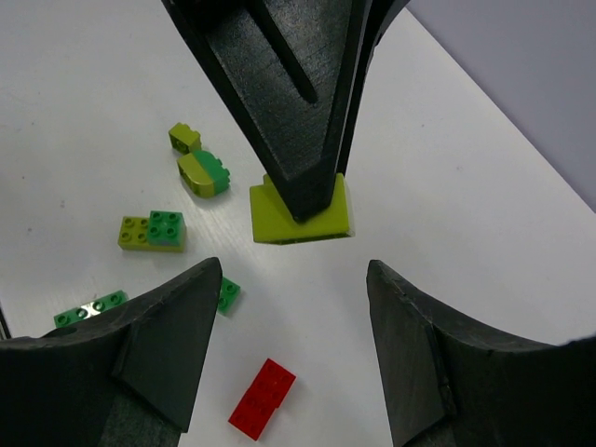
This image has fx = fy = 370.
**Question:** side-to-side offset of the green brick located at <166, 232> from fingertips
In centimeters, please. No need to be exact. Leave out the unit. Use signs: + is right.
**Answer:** -13

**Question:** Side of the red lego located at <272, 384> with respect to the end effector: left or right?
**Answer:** left

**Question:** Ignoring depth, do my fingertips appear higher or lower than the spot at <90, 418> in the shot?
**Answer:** higher

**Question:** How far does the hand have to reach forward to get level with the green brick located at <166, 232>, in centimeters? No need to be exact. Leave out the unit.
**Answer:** 14

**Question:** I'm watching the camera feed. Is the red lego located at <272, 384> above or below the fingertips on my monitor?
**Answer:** below

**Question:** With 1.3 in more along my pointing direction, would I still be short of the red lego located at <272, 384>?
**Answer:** no

